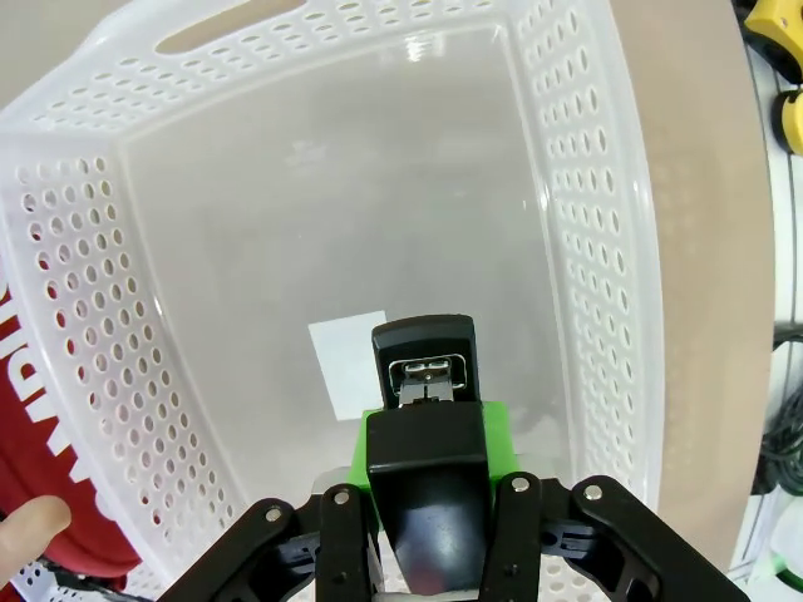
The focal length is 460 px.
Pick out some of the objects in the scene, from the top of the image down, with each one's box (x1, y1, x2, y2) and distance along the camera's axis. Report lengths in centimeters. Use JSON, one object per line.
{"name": "white plastic basket", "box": [0, 0, 664, 583], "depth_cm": 18.7}
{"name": "red bag", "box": [0, 272, 141, 578], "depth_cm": 15.8}
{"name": "white paper square", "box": [309, 311, 386, 420], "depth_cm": 20.2}

